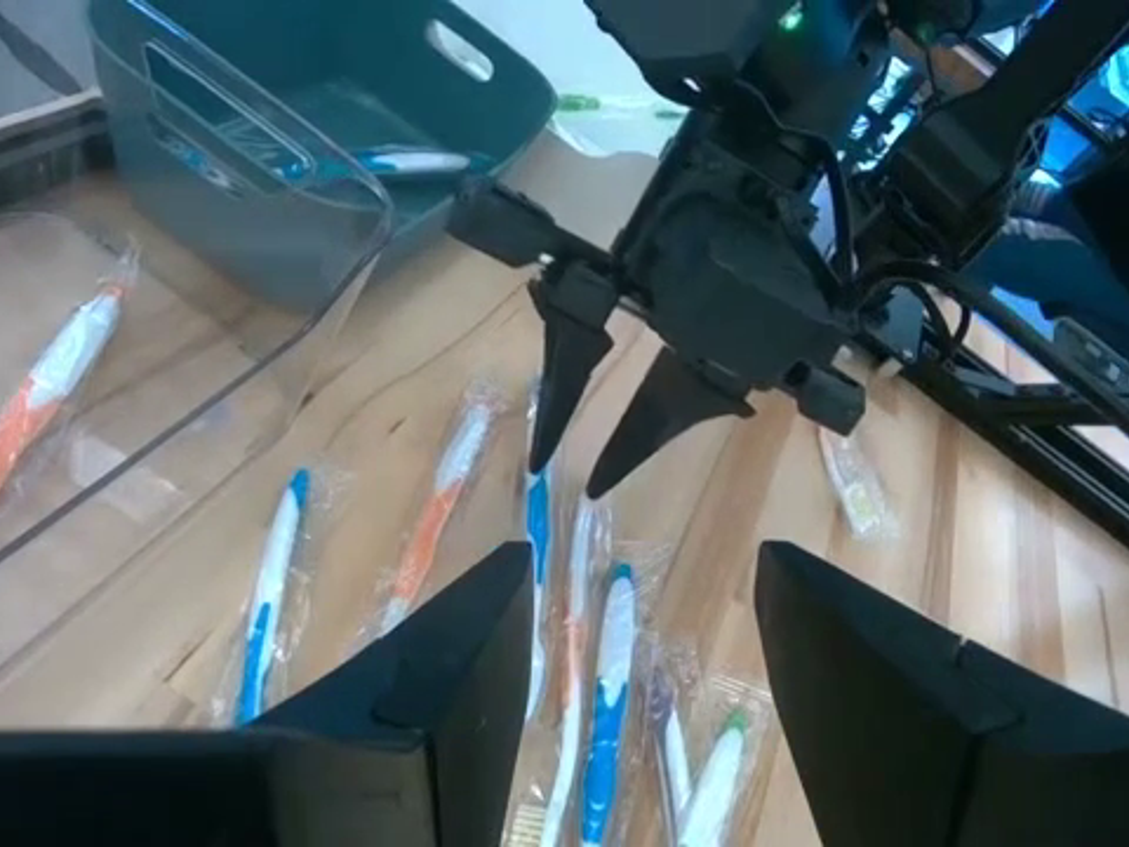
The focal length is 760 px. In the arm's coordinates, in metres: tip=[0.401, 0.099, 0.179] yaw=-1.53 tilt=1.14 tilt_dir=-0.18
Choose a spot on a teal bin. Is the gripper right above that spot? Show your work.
Teal bin: pixel (391, 78)
Going straight down, the gripper lands: below the image
Offset right in the image: about -0.075 m
Offset up in the image: about 0.402 m
Image right, in the arm's axes = (cos(yaw), sin(yaw)) = (cos(-1.53), sin(-1.53)) = (0.041, -0.999)
Image up, in the arm's axes = (-sin(yaw), cos(yaw)) = (0.999, 0.041)
Move = offset right * image right + offset up * image up = -0.075 * (0.041, -0.999) + 0.402 * (0.999, 0.041) = (0.399, 0.091) m
Target = tip + move = (0.401, 0.099) + (0.399, 0.091) = (0.800, 0.190) m
Distance to move = sqrt(0.399^2 + 0.091^2) = 0.409 m
Lined up (within 0.02 m)? 0.409 >= 0.02, so no
